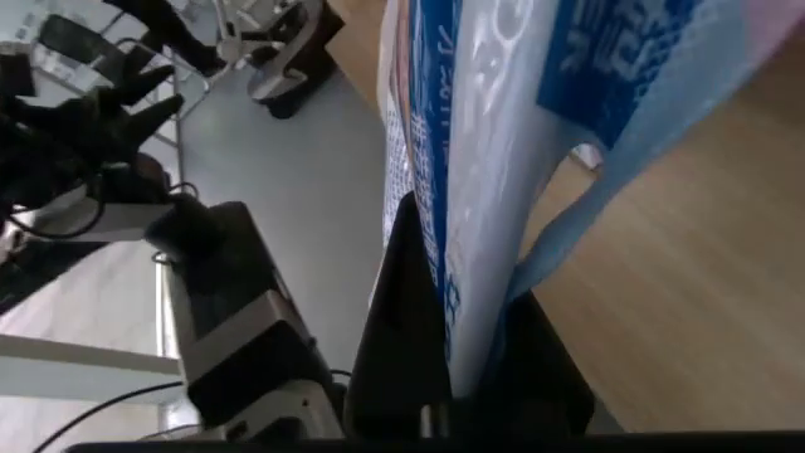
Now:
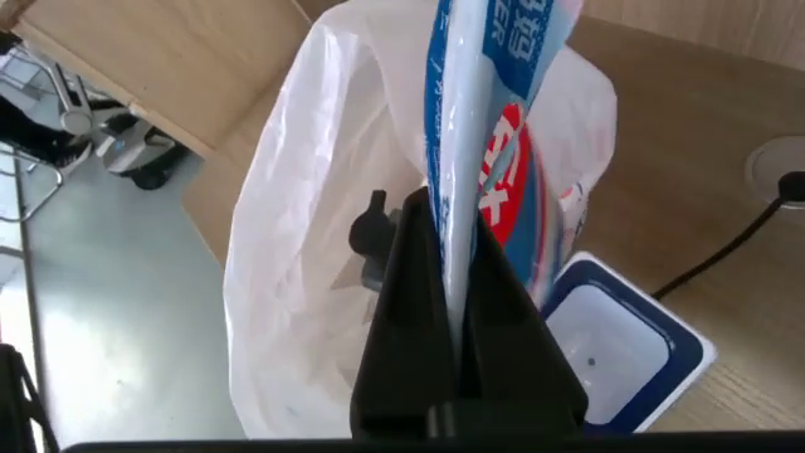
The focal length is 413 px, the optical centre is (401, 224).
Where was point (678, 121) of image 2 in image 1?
out of view
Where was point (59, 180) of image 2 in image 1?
[206, 88]
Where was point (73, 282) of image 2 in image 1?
[212, 170]
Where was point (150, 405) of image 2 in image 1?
hidden
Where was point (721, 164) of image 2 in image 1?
out of view
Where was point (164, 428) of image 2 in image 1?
hidden
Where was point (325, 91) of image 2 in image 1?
out of view
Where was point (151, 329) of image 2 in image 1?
[270, 210]
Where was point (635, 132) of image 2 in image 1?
out of view
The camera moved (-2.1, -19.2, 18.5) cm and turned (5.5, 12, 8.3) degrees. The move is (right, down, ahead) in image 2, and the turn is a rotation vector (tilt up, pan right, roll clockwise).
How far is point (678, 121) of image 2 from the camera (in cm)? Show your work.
Match in image 1: out of view, so can't triangulate
Depth: about 35.2 cm
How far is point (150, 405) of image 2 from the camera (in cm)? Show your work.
Match in image 1: hidden, so can't triangulate
Depth: about 155.9 cm
